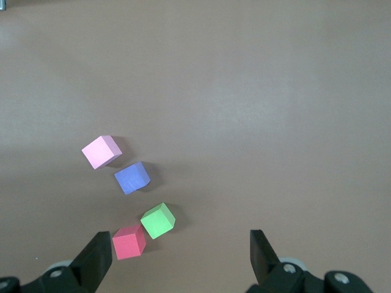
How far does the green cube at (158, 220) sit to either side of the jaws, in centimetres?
Left by 8.1 centimetres

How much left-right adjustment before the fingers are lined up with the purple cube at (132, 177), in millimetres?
Left by 144 millimetres

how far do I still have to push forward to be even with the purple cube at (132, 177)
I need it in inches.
16.3 inches

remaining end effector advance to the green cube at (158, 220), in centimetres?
40.5 centimetres

